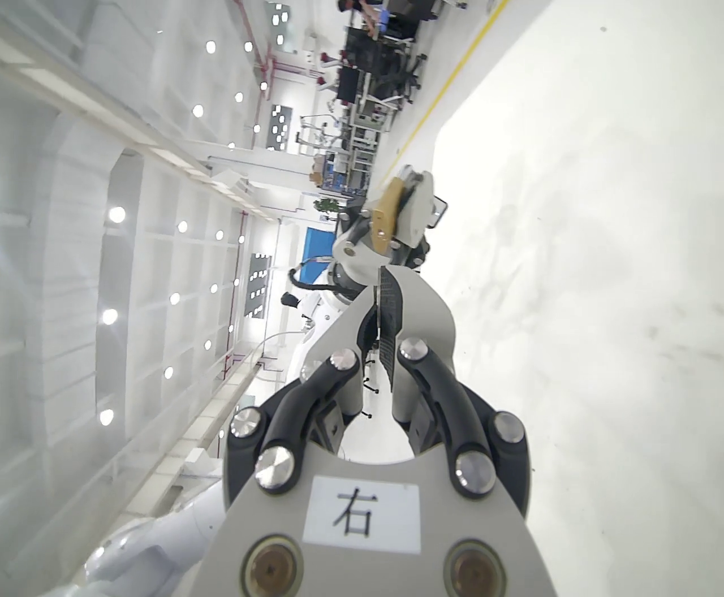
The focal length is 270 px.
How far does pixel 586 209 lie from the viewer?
0.230 meters

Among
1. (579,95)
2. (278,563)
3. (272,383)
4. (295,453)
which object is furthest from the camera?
(272,383)

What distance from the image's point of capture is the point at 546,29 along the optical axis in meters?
0.294

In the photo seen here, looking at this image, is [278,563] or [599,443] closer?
[278,563]

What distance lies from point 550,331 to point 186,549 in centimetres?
59.7

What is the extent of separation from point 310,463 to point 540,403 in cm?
27.1

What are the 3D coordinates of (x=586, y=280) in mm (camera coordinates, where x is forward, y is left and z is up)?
(223, -198, 1)

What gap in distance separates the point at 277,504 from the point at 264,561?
0.012 meters

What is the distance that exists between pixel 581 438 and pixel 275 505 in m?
0.257

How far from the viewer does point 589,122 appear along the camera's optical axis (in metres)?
0.232

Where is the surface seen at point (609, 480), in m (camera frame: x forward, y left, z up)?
(0.174, -0.183, -0.145)

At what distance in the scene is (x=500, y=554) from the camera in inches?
2.01

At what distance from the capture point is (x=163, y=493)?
420.8 cm

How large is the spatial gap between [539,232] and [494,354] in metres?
0.153

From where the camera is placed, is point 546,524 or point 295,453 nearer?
point 295,453

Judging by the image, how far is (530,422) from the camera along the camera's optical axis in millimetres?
258

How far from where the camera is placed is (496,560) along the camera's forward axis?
0.051 meters

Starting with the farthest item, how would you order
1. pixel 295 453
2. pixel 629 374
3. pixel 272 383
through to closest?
1. pixel 272 383
2. pixel 629 374
3. pixel 295 453

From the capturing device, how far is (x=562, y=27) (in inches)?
10.54

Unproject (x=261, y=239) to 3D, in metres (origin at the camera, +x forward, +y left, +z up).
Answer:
(6.862, 2.414, 1.069)

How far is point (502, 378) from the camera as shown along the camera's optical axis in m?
0.310

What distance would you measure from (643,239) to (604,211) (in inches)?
1.67

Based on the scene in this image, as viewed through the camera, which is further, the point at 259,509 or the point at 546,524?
the point at 546,524
